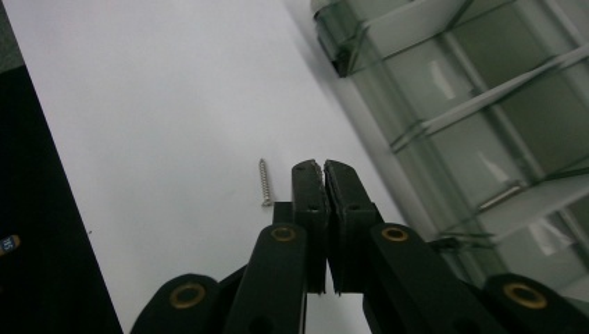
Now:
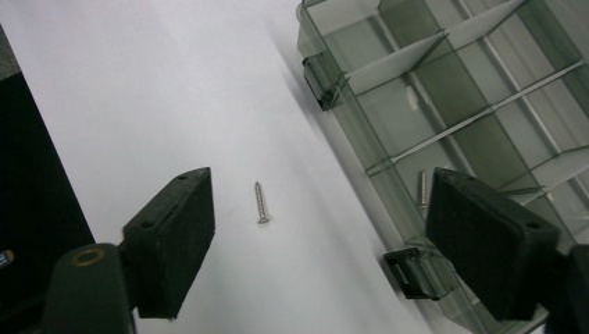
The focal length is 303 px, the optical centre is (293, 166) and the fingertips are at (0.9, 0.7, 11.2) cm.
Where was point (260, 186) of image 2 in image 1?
[265, 164]
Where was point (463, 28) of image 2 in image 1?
out of view
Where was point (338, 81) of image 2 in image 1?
[355, 34]
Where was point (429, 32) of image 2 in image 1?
out of view
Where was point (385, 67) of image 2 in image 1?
[414, 18]
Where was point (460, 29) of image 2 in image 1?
out of view
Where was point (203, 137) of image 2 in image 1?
[204, 109]
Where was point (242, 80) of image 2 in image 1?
[247, 45]
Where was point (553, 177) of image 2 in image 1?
out of view
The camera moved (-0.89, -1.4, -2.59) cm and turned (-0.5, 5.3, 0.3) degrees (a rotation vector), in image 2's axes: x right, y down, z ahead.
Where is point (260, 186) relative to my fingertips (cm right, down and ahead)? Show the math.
Match in image 1: (265, 164)
Lens distortion: small
With the camera's turn undone = (265, 164) rotated by (0.5, -5.3, -0.3) degrees = (236, 162)
Shift in x = 236 - 260 = -24 px
Pixels from centre = 236 - 293 = -57 px
Depth = (focal length * move right - pixels from centre * move ahead) / shift = (303 * (-0.89) - (-57) * (-2.59)) / (-24) = (-269.67 - 147.63) / (-24) = -417.3 / (-24) = 17.4 cm
Right of the camera = (x - centre x) * depth / focal length = (260 - 293) * 17.4 / 303 = -1.9 cm
Down from the camera = (y - centre y) * depth / focal length = (186 - 166) * 17.4 / 303 = 1.1 cm
From the fingertips = (right, down, depth) - fingertips = (-1.9, 1.1, 17.4) - (0.9, 0.7, 11.2) = (-2.8, 0.4, 6.2) cm
If I closed now, would that point be between the fingertips? no
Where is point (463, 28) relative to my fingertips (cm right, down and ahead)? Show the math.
Match in image 1: out of view, so can't triangulate
Depth by eye ~ 16.8 cm
Right of the camera = (x - centre x) * depth / focal length = (463 - 293) * 16.8 / 303 = 9.4 cm
Down from the camera = (y - centre y) * depth / focal length = (28 - 166) * 16.8 / 303 = -7.7 cm
From the fingertips = (right, down, depth) - fingertips = (9.4, -7.7, 16.8) - (0.9, 0.7, 11.2) = (8.5, -8.4, 5.6) cm
If I closed now, would that point be between the fingertips? no
